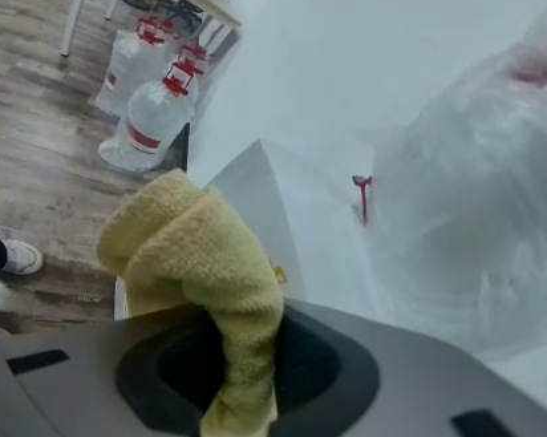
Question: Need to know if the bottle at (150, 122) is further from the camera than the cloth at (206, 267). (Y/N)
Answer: Y

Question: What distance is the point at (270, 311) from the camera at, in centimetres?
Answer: Somewhere near 8.3 cm.

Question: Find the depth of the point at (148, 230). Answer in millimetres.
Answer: It's roughly 73 mm from the lens.

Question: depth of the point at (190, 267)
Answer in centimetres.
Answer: That's 7.3 cm.

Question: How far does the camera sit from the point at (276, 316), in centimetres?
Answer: Approximately 8.6 cm.

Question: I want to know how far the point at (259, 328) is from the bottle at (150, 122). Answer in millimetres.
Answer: About 879 mm, straight-line.

